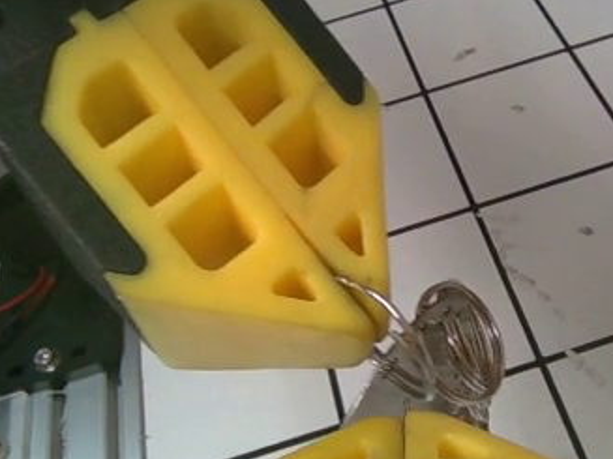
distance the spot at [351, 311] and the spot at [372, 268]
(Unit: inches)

It's about 0.3 inches.

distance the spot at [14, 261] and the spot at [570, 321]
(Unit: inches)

It's about 12.1 inches.

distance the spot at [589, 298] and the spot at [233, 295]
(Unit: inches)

It's about 11.8 inches.

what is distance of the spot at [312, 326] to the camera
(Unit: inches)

The spot at [312, 326] sits about 4.3 inches away.

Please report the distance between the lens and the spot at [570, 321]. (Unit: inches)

14.2 inches or so.

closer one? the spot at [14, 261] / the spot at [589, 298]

The spot at [589, 298] is the nearer one.

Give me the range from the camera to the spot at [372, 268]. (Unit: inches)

Around 4.4 inches.

